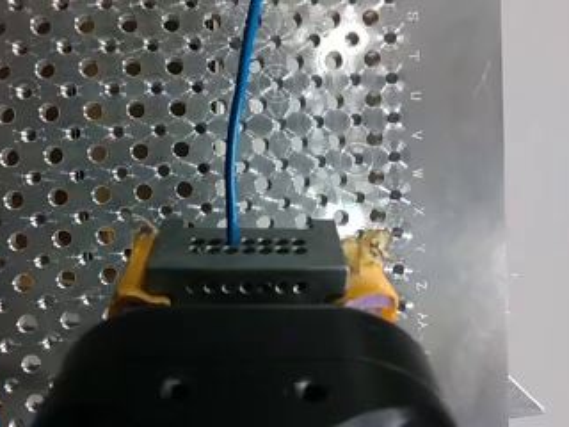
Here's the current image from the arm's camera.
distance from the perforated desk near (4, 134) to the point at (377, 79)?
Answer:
Roughly 7 inches
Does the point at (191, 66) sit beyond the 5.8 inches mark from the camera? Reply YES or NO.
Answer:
YES
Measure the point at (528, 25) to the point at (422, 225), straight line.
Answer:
Roughly 5 inches
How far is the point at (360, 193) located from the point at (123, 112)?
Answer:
Roughly 5 inches
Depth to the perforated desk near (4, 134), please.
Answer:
Roughly 10 inches
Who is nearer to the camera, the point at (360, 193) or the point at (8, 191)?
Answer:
The point at (8, 191)
